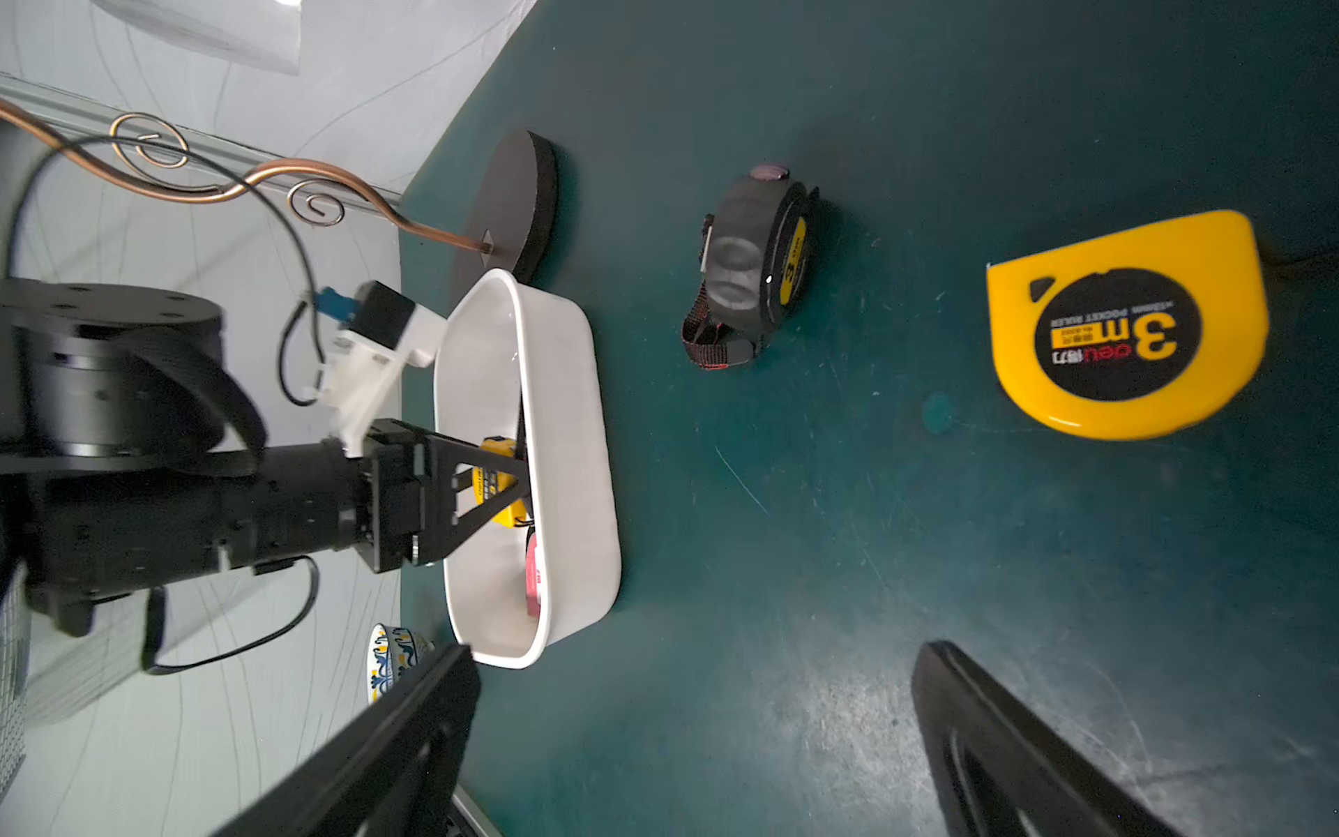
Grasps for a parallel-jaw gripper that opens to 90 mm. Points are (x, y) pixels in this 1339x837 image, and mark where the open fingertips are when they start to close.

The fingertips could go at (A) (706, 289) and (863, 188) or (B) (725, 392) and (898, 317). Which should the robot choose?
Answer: A

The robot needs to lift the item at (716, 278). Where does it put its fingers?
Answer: [[722, 347], [823, 153]]

